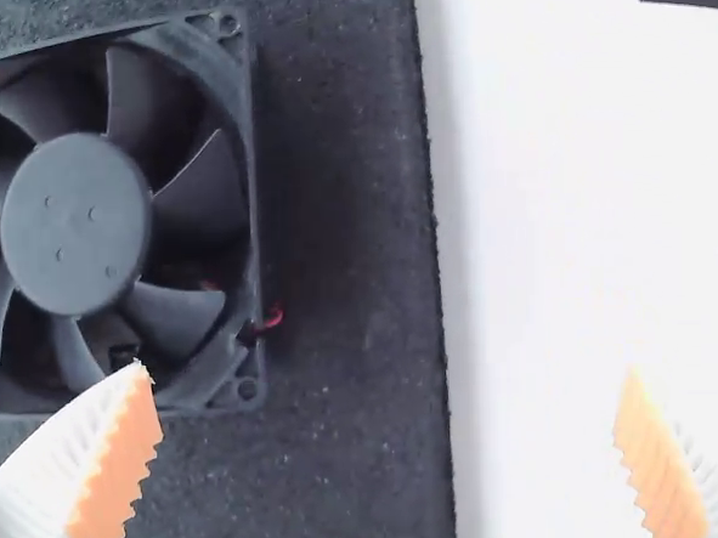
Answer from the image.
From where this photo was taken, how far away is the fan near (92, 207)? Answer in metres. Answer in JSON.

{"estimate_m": 0.144}

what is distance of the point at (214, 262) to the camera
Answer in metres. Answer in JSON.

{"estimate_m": 0.154}

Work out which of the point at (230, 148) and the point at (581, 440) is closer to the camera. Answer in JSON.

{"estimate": "point at (230, 148)"}

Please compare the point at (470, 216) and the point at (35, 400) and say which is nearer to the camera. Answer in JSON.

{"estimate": "point at (35, 400)"}

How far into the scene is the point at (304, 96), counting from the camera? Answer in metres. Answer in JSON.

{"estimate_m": 0.178}

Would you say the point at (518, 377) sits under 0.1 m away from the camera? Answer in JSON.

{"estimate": false}

